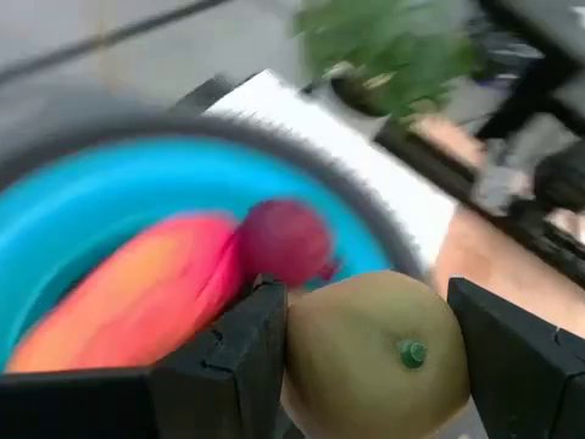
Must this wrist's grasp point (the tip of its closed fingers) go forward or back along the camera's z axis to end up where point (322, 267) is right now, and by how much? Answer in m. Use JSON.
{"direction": "forward", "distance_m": 0.087}

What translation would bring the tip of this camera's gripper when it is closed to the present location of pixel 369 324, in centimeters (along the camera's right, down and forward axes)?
(-0.5, 0.3, -2.2)

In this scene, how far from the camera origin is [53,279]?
0.179 m

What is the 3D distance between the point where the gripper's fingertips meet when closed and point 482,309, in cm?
3.2

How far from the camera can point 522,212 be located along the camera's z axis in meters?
0.547

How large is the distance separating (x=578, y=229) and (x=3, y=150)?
2.337 feet

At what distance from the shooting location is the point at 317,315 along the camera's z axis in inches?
3.59

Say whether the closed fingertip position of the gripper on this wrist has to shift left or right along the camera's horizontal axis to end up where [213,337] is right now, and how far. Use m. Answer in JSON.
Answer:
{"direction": "left", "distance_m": 0.036}

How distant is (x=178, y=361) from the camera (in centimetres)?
6.4

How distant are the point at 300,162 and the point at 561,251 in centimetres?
52.1

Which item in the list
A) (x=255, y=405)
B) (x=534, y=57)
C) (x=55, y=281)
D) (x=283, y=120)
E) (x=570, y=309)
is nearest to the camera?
(x=255, y=405)

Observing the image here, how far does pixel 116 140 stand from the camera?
18.7 centimetres

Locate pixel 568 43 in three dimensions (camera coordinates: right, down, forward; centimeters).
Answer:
(57.2, -36.7, 75.9)

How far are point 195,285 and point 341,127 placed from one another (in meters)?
0.236

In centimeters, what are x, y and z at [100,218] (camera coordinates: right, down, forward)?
(-8.8, 0.0, 19.1)

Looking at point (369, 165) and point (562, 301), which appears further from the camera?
point (562, 301)

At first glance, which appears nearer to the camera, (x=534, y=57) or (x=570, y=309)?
(x=570, y=309)

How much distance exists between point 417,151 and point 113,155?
48.3cm

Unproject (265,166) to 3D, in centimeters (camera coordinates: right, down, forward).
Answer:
(-1.4, -2.8, 21.5)

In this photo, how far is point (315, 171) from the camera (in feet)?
0.700

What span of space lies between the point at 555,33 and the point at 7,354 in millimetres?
992

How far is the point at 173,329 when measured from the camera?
0.158 meters

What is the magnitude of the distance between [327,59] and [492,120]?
69.0cm

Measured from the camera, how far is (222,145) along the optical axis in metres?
0.209

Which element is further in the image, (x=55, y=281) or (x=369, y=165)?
(x=369, y=165)

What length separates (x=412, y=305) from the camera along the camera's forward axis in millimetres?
88

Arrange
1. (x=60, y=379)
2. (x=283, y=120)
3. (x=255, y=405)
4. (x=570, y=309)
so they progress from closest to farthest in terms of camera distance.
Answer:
(x=60, y=379)
(x=255, y=405)
(x=283, y=120)
(x=570, y=309)
